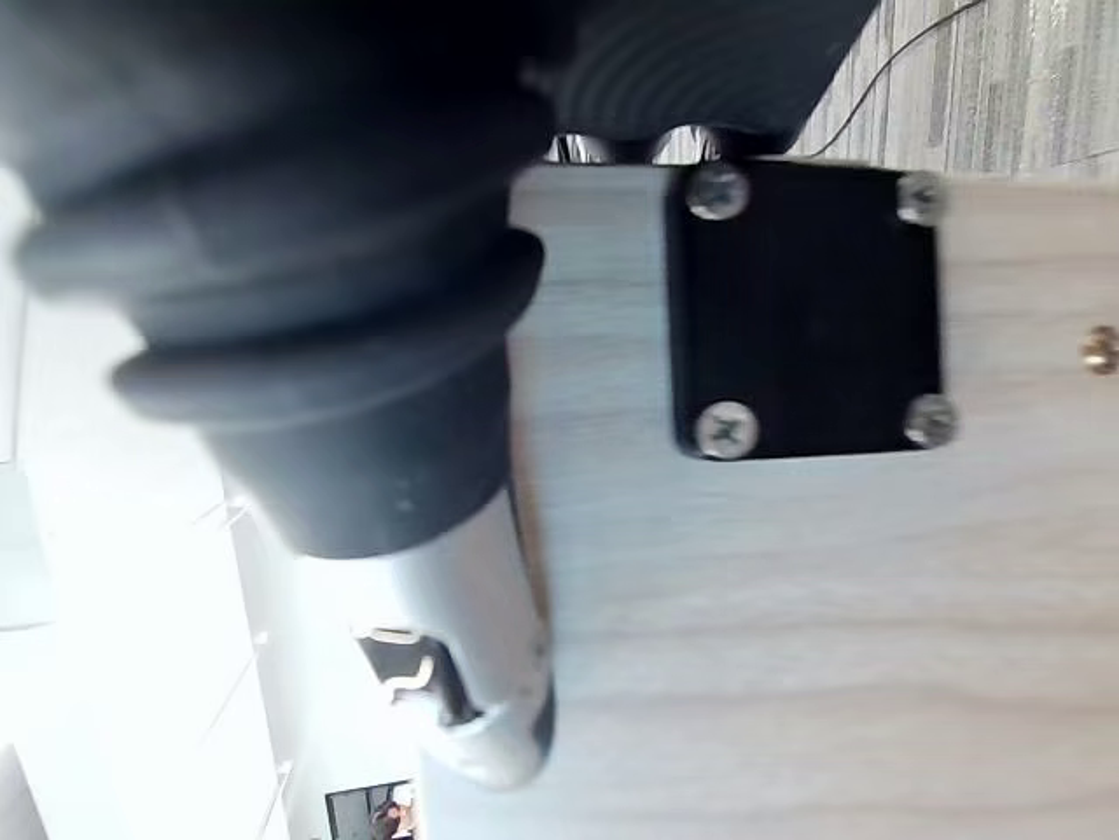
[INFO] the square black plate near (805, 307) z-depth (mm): 77
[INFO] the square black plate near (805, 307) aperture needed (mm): 43
